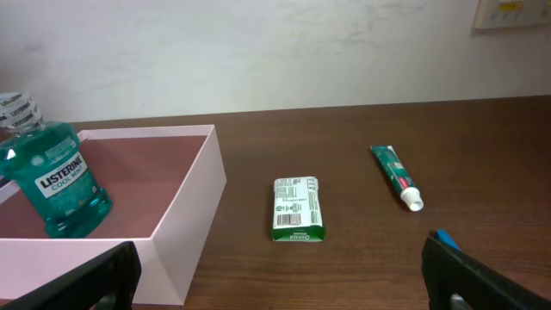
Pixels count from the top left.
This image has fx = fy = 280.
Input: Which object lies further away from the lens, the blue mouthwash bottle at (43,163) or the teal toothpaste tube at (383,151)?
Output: teal toothpaste tube
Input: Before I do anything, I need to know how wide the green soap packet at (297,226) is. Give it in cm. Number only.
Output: 5.1
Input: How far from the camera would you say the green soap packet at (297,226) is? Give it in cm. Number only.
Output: 29.1
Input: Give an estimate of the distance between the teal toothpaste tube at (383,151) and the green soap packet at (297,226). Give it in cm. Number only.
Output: 20.8
